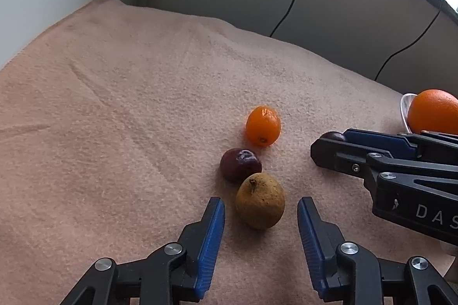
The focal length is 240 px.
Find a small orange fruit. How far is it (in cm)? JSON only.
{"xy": [262, 130], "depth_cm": 15.6}
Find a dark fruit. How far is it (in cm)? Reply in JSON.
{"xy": [238, 163], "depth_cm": 13.2}
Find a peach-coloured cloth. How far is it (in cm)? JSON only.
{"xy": [91, 147], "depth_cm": 11.8}
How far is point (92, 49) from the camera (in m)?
0.163
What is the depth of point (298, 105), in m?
0.206
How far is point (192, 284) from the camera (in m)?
0.065
